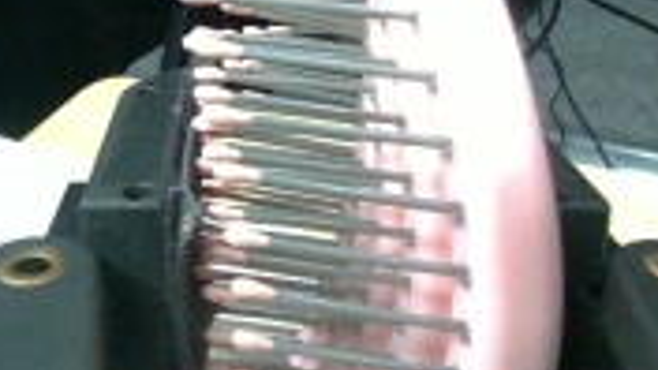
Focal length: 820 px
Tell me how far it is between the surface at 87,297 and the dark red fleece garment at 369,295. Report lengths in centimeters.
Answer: Not in frame
